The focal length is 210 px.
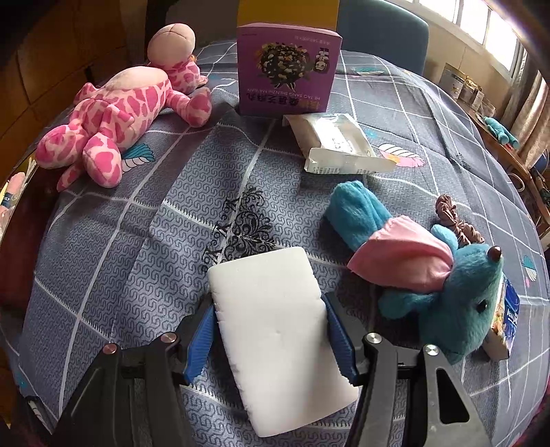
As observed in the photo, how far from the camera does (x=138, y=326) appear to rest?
99mm

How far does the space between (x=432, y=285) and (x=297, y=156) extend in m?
0.158

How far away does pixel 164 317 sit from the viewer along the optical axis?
102 millimetres

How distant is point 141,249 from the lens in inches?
4.67

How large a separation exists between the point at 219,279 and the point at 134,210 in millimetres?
103

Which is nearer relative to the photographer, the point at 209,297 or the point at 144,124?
the point at 209,297

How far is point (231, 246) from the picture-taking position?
0.136 meters

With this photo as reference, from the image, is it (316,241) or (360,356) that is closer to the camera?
(360,356)

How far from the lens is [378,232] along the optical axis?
0.374 feet

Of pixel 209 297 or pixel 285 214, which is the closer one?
pixel 209 297

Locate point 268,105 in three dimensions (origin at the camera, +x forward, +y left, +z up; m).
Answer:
(0.207, 0.002, 0.156)

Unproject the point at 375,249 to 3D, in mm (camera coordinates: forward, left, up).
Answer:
(114, -62, -6)

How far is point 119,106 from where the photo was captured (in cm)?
13.7

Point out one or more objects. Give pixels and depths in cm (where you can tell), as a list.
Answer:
- purple box (289, 69): 16.3 cm
- blue plush mouse (447, 285): 8.4 cm
- torn white packet (340, 144): 17.5 cm
- white foam block (275, 327): 9.8 cm
- brown scrunchie (454, 217)
- pink spotted giraffe plush (117, 113): 13.6 cm

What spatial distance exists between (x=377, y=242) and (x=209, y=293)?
10.0 centimetres

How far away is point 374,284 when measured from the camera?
5.03 inches

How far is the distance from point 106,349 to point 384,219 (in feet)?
0.586

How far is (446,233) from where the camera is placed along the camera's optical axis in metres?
0.110
